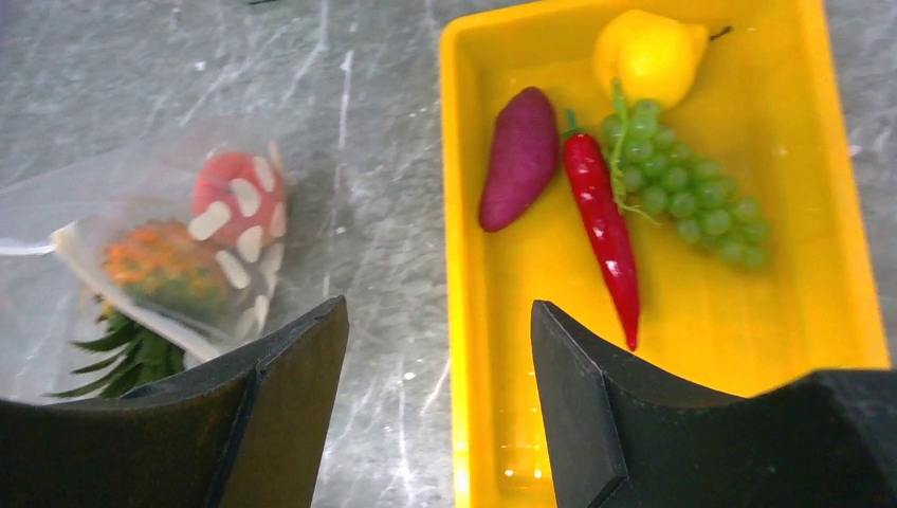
1. How far are the tips of the gripper jaws from the red chili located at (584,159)?
Around 228 mm to the red chili.
2. How far are the tips of the gripper jaws from the yellow pear-shaped fruit located at (648,47)?
Around 251 mm to the yellow pear-shaped fruit located at (648,47).
